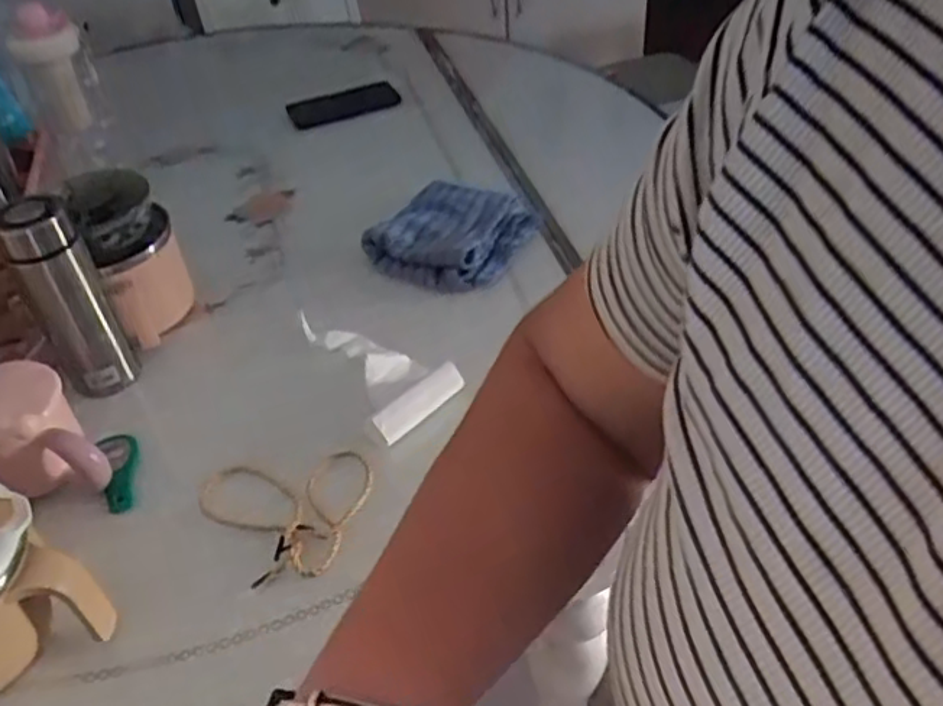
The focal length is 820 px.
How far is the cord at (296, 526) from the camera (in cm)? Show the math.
Opposite edges: (198, 497), (369, 497)
Actual size: about 14.2 cm
Size in pixels = 369 - 198 = 171 px
Distance = focal length * actual size / size in pixels = 820 * 14.2 / 171 = 68.1 cm
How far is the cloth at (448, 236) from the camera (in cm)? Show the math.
Opposite edges: (365, 230), (512, 257)
Actual size: about 19.1 cm
Size in pixels = sqrt((512 - 365)^2 + (257 - 230)^2) = 149 px
Distance = focal length * actual size / size in pixels = 820 * 19.1 / 149 = 105.1 cm
